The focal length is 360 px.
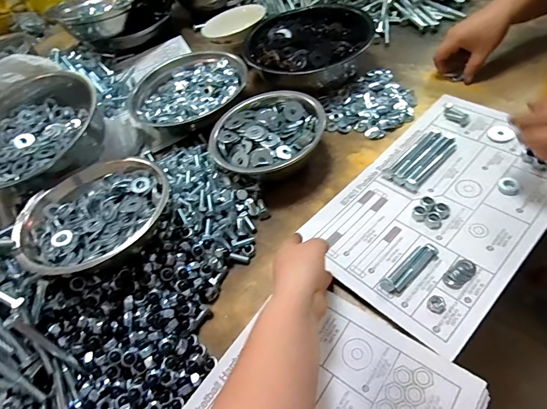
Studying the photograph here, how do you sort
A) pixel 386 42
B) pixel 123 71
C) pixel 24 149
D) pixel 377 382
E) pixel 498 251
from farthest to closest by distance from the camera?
1. pixel 123 71
2. pixel 386 42
3. pixel 24 149
4. pixel 498 251
5. pixel 377 382

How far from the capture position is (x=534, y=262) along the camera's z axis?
108.9 cm

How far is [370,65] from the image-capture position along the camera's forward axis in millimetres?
700

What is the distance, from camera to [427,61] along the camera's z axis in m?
0.674

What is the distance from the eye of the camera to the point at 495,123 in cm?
53.4

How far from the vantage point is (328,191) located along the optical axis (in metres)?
0.522

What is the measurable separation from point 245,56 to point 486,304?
0.547 metres

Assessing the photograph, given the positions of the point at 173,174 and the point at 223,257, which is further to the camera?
the point at 173,174

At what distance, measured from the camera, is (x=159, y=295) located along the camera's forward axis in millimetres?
422

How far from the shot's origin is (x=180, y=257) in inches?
17.56

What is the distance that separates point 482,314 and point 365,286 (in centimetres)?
12.1

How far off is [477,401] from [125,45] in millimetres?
1030

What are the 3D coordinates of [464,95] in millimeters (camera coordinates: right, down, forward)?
(326, -186, 607)

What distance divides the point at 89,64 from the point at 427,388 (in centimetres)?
88.2

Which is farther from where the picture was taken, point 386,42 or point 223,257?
point 386,42

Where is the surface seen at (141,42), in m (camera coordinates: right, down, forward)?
(-0.347, -0.427, 0.934)

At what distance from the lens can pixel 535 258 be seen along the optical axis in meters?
1.094

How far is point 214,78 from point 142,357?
0.507m

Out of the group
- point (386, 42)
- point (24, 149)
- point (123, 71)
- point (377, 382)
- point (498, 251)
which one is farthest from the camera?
point (123, 71)

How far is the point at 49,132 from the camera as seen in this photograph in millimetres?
558

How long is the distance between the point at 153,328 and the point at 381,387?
25.5 cm

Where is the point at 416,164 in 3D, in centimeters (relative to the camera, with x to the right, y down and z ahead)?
(20.3, -5.6, 50.5)

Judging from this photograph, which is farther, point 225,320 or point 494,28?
point 494,28
